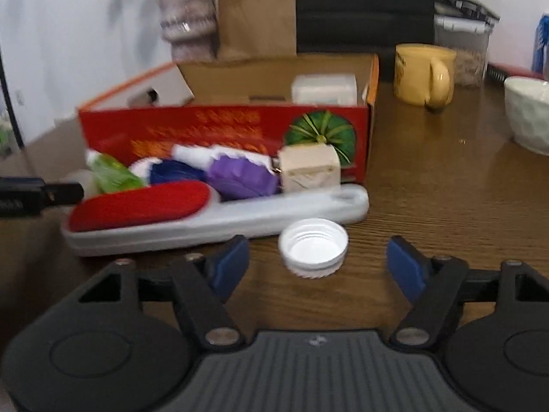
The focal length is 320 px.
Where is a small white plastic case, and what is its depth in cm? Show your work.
Location: (329, 87)
Edge pixels: (291, 88), (357, 90)
Size in the image = √((357 − 291)² + (90 − 88)²) = 66 px
Real size ≈ 8.7 cm
Distance from the camera = focal length × real size / size in the image = 320 × 8.7 / 66 = 42.2 cm
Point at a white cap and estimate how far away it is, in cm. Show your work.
Location: (312, 245)
Edge pixels: (279, 248), (347, 248)
Size in the image = 347 − 279 = 68 px
Real size ≈ 4.1 cm
Distance from the camera = focal length × real size / size in the image = 320 × 4.1 / 68 = 19.3 cm
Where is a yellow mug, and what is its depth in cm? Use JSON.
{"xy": [423, 82], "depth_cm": 43.8}
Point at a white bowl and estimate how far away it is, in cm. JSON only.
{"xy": [548, 117], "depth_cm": 27.7}
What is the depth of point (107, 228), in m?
0.186
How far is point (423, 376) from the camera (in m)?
0.044
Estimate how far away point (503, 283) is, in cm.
7.3
